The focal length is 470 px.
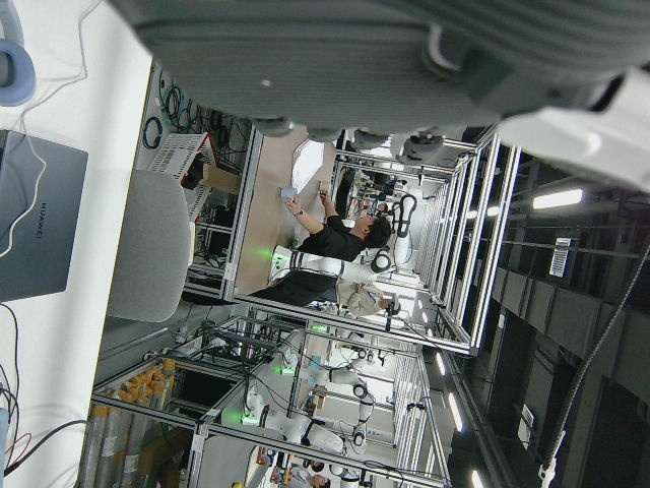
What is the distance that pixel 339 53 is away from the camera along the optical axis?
9.1 cm

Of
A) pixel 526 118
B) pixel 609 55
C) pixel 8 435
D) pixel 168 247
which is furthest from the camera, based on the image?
pixel 168 247

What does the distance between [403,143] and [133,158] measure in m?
1.004

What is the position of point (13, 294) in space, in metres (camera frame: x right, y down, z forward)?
(-0.599, 0.100, 0.896)

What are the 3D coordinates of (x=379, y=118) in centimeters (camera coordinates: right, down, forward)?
(1.3, -3.0, 11.4)

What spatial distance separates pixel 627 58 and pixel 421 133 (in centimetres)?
11.9

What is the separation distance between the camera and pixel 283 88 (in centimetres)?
10.5

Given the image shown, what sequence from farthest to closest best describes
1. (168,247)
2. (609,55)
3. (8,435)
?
(168,247), (8,435), (609,55)

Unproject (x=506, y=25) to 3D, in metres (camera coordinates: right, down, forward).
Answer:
(0.029, -0.035, 0.076)

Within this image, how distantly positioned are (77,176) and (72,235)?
0.122 m

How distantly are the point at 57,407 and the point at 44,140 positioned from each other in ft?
1.839

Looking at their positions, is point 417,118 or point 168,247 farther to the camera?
point 168,247

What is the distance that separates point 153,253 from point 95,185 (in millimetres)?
235

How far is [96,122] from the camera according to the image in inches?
38.41

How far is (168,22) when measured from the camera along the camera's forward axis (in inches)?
3.57

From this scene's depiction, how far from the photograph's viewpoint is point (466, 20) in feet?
0.255

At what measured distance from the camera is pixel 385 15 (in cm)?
8.3

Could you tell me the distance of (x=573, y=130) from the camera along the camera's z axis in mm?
102

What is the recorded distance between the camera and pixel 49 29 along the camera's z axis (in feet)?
2.842

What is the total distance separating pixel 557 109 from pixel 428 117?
0.029 metres

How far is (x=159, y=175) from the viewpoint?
1.152 m

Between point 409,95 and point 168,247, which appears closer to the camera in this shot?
point 409,95

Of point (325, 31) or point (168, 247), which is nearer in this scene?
point (325, 31)
